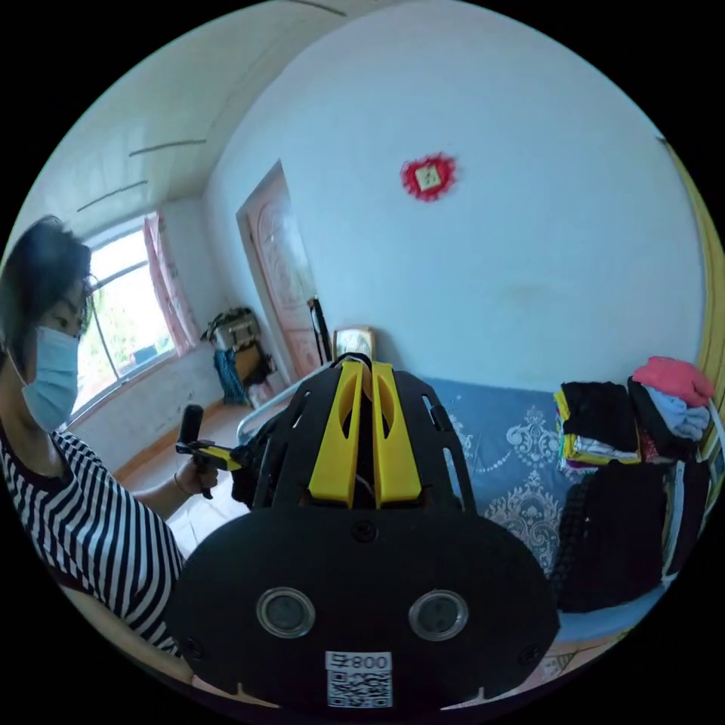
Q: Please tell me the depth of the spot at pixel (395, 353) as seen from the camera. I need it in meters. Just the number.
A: 1.209
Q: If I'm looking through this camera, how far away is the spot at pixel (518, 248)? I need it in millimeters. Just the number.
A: 587
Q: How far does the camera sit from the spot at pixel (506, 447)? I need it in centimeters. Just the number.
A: 61.8
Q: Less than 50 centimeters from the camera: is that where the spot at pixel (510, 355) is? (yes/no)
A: no
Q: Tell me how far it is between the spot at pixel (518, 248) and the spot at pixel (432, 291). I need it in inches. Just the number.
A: 16.6
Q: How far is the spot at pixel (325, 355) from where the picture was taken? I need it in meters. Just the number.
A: 1.605
